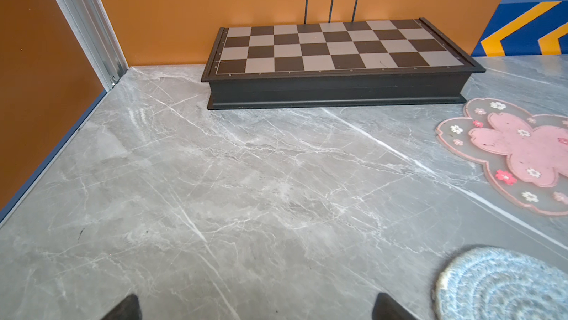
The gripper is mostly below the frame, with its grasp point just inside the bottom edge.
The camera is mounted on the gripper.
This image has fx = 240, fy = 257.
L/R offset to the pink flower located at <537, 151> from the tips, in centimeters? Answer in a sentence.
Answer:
The left/right displacement of the pink flower located at <537, 151> relative to the tool tip is 27.4 centimeters right.
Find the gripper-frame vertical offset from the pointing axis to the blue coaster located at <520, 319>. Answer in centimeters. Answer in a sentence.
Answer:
The up/down offset of the blue coaster located at <520, 319> from the tool axis, in the gripper's own frame, is 5.4 centimeters down.
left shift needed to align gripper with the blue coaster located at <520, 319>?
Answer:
No
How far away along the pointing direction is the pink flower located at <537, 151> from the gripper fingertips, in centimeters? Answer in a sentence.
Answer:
In the pointing direction, the distance still to close between the jaws and the pink flower located at <537, 151> is 15.0 centimeters.
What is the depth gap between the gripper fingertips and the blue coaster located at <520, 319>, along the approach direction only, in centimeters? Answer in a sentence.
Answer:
Depth-wise, along the approach, the blue coaster located at <520, 319> lies in front of the fingers by 3.0 centimeters.
